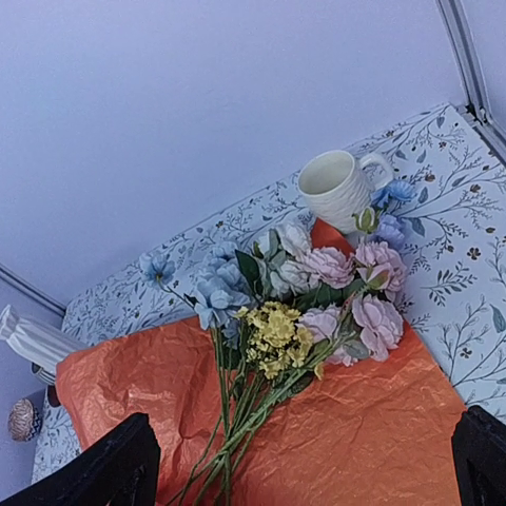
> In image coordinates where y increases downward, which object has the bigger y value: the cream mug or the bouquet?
the bouquet
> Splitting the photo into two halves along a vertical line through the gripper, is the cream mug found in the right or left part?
right
